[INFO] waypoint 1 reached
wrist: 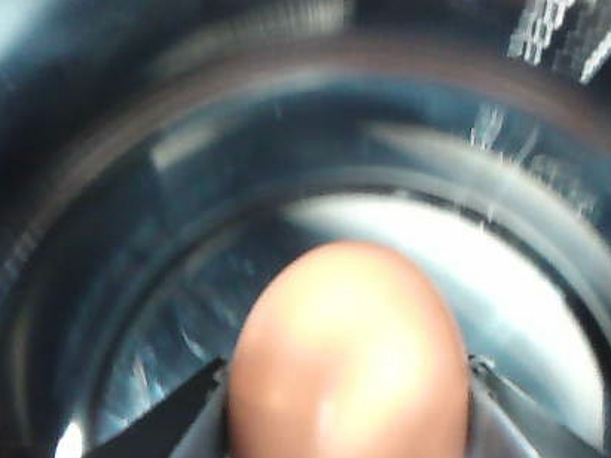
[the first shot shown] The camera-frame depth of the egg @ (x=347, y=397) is 10.0 centimeters.
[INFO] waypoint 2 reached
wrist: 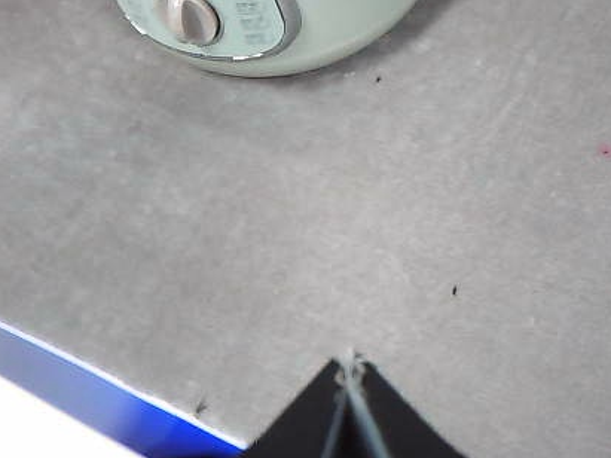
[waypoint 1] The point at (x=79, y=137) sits 14.4 centimeters from the camera.
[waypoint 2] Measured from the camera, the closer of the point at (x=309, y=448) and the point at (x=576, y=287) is the point at (x=309, y=448).
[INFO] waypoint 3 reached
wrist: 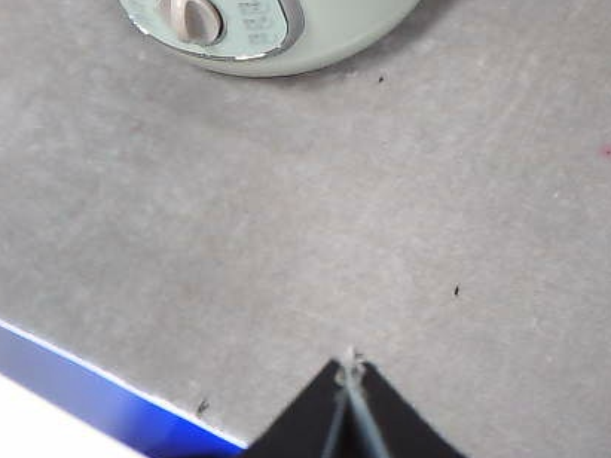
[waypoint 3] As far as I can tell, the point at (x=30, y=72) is 52.2 centimeters from the camera.
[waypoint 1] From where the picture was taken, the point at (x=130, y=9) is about 13.0 centimeters away.
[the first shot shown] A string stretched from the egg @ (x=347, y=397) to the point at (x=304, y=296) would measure 1.9 centimeters.
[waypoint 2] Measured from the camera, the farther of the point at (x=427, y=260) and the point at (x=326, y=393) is the point at (x=427, y=260).
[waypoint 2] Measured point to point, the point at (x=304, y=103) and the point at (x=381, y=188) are 8.7 centimeters apart.
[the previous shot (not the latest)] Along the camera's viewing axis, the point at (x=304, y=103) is 46.6 centimeters out.
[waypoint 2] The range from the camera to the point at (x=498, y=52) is 45.4 centimeters.
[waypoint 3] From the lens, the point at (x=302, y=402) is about 10.6 centimeters away.
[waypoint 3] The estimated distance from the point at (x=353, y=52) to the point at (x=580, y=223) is 18.6 centimeters.
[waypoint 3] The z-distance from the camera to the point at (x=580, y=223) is 39.0 centimeters.
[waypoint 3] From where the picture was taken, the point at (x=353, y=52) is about 45.4 centimeters away.
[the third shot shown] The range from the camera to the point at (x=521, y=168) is 41.3 centimeters.
